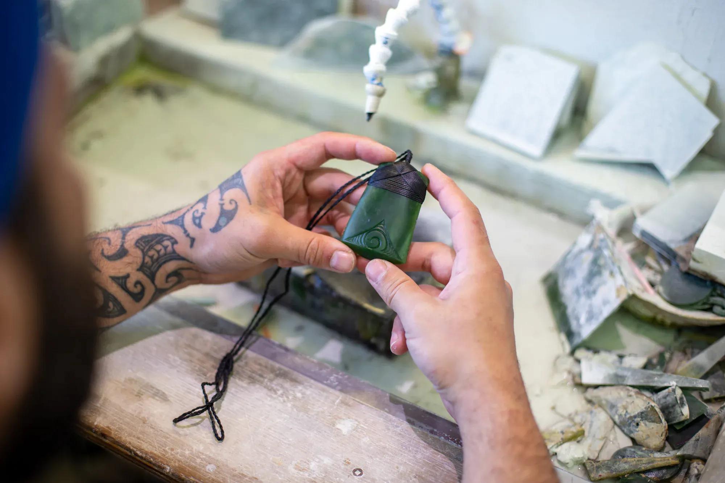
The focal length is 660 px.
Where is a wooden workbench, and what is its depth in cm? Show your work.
Pixel: (252, 410)
Opposite edges: (95, 375), (461, 457)
Span in the image = √((461 − 95)² + (457 − 375)²) = 375 px
Actual span ≈ 27.5 cm
Distance = focal length × actual span / span in the image = 660 × 27.5 / 375 = 48.4 cm
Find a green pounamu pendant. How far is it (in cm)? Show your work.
Pixel: (387, 213)
Opposite edges: (367, 258), (409, 158)
Span in the image = √((409 − 367)² + (258 − 158)²) = 108 px
Actual span ≈ 7.9 cm
Distance = focal length × actual span / span in the image = 660 × 7.9 / 108 = 48.3 cm
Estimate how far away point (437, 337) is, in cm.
42.6
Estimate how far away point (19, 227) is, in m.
0.255
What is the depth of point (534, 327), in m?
0.639
